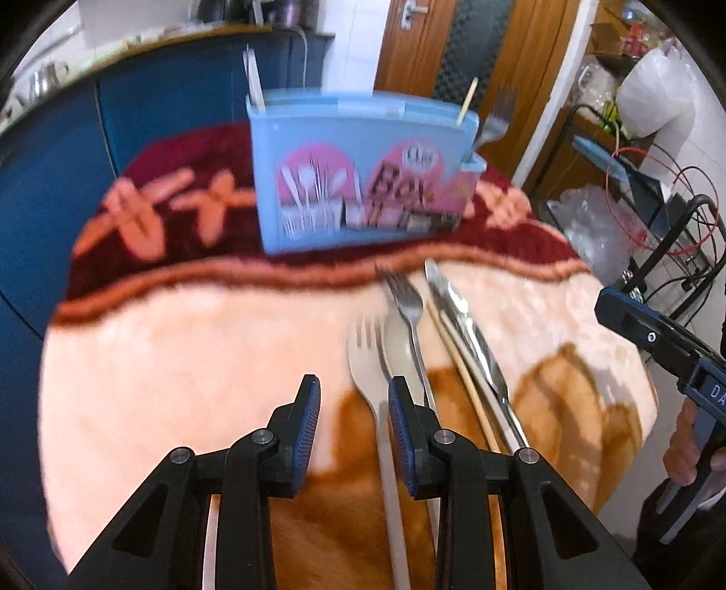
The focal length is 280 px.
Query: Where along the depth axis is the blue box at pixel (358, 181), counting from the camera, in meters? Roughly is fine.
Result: 0.17 meters
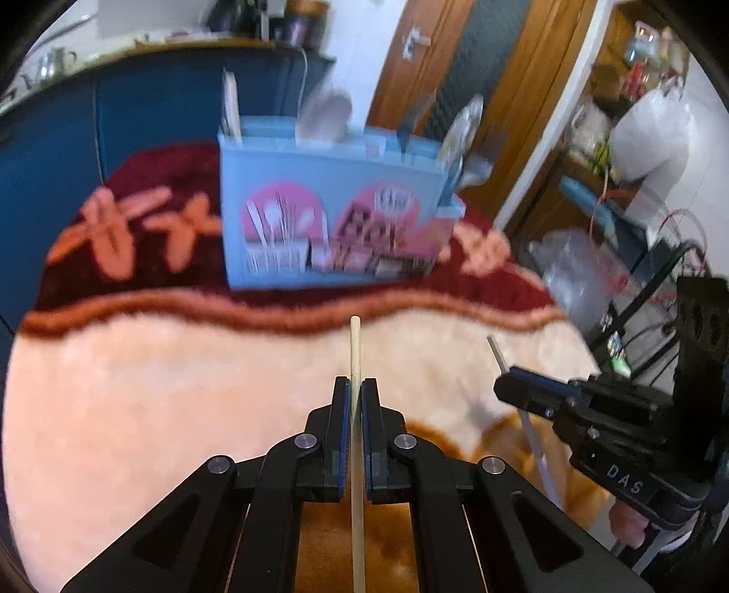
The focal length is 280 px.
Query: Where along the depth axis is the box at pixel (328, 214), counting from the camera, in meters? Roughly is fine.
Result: 0.17 meters
